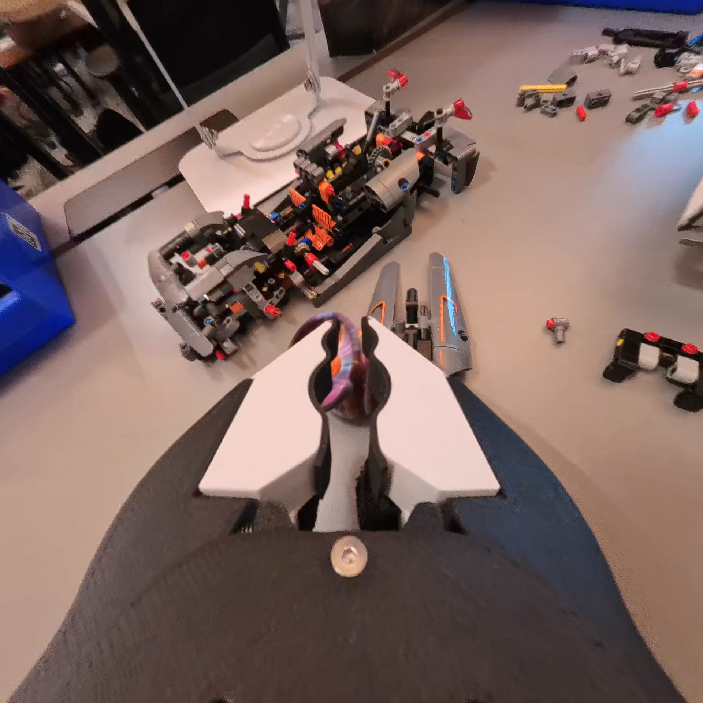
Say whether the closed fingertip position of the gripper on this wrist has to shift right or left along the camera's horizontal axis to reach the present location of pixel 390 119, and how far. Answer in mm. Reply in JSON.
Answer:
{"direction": "right", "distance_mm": 34}

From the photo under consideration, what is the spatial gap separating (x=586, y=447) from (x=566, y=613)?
0.141 metres

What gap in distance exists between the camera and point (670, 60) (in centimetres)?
25.8

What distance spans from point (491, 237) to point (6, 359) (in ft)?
1.368

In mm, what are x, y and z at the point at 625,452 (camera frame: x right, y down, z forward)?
(137, 50, 148)

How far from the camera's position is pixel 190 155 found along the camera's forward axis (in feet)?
1.207

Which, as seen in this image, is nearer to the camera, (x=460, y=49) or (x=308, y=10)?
(x=308, y=10)

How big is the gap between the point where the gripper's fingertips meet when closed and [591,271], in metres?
0.167

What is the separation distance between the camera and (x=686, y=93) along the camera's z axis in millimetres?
244

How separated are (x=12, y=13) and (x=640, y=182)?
438 millimetres

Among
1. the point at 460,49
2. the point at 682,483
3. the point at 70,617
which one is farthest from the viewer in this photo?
the point at 460,49

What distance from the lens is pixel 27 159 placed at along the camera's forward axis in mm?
1546

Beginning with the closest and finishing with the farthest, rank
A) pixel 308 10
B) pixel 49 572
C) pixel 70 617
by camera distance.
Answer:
pixel 70 617 → pixel 49 572 → pixel 308 10

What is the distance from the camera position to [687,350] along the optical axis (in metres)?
0.153

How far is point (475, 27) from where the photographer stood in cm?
36.4

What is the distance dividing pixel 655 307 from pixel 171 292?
29.7 cm

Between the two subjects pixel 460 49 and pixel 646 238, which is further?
pixel 460 49

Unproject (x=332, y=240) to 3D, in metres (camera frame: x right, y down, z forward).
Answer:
(-0.015, -0.088, 0.233)

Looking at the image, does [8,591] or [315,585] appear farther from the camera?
[8,591]

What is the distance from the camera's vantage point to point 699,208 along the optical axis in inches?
5.65

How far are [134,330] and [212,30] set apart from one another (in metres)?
1.036

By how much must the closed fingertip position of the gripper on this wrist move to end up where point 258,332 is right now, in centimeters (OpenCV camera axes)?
(-7.3, 0.0, 7.9)

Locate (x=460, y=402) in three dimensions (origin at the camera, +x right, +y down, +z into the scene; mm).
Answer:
(32, 15, 85)

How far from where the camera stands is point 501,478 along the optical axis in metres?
0.065

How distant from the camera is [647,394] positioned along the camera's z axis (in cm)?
15.7

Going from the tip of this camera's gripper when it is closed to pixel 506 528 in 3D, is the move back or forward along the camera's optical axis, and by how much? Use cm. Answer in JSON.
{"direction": "back", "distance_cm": 9.5}

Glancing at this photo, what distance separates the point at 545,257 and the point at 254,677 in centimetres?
24.7
